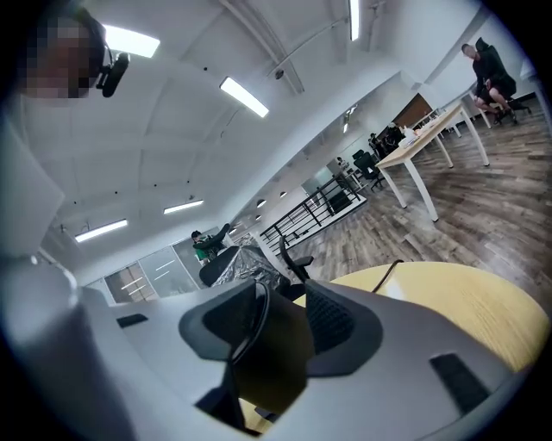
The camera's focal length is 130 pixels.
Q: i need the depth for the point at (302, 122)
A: 307.0 cm
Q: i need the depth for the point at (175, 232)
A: 379.0 cm
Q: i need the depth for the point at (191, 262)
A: 369.5 cm
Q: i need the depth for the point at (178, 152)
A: 260.0 cm
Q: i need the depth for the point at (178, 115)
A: 181.5 cm
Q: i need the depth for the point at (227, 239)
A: 507.5 cm
